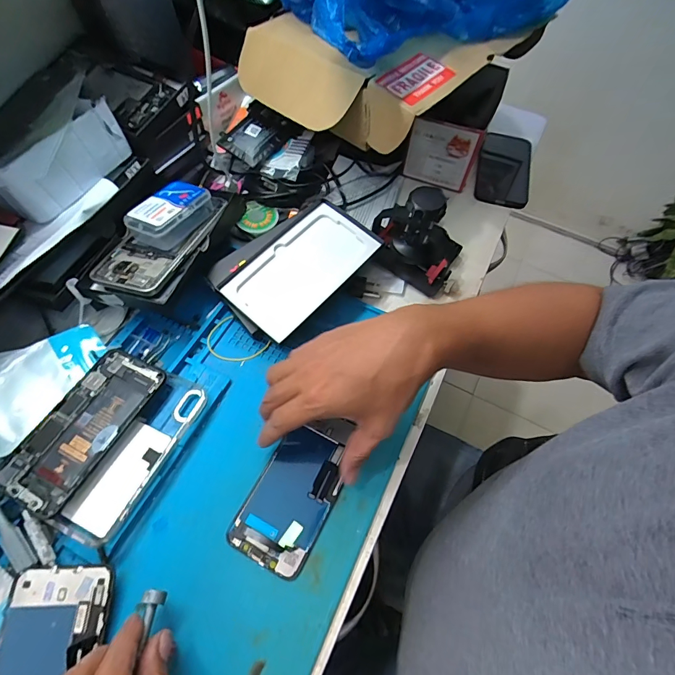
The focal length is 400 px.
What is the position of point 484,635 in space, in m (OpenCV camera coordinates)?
(0.104, 0.210, 0.278)

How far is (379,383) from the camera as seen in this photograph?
0.298 meters

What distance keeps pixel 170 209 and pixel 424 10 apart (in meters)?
0.359

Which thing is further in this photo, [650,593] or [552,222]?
[552,222]

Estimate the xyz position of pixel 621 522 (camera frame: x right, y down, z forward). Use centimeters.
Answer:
(16.4, 10.6, 22.8)

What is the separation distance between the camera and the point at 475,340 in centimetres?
32.4

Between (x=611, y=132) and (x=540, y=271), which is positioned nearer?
(x=611, y=132)

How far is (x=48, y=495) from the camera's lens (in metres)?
0.329

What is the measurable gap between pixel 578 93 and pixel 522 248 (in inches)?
29.03

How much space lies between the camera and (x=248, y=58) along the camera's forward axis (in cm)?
49.2

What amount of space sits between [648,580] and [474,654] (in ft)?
0.458

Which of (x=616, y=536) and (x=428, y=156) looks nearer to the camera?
(x=616, y=536)

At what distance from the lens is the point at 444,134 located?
0.513 m

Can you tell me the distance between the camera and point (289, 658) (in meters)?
0.305

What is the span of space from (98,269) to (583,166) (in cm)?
128.4

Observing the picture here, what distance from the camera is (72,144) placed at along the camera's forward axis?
0.397 meters

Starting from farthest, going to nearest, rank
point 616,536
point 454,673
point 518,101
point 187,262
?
point 518,101 → point 187,262 → point 454,673 → point 616,536

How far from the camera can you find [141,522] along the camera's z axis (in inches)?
13.56

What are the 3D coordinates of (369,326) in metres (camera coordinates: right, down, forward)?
(0.026, -0.009, 0.324)

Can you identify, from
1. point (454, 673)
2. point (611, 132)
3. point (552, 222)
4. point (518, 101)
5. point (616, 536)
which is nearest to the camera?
point (616, 536)

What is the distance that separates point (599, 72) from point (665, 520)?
830 mm

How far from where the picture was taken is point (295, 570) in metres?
0.332

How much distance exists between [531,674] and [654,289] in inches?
12.09
